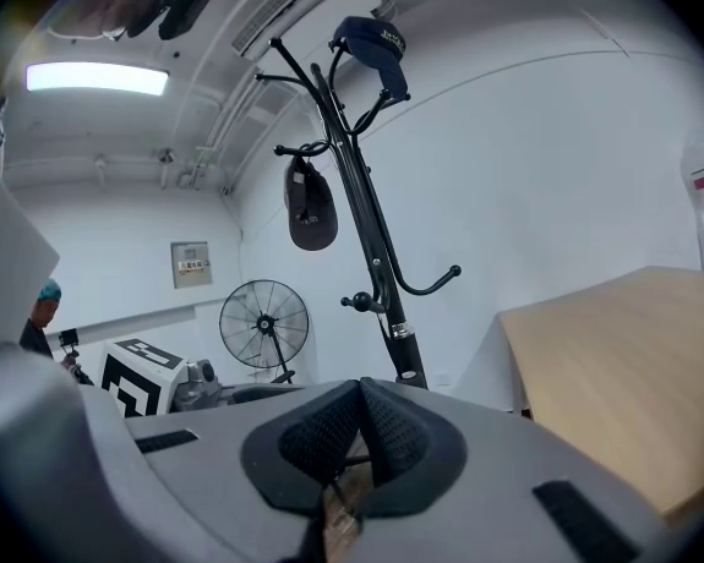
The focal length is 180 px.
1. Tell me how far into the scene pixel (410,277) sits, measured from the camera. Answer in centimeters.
113.5 cm
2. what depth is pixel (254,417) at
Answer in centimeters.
5.6 cm
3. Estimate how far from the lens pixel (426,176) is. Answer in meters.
1.007 m
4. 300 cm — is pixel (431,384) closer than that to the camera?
yes
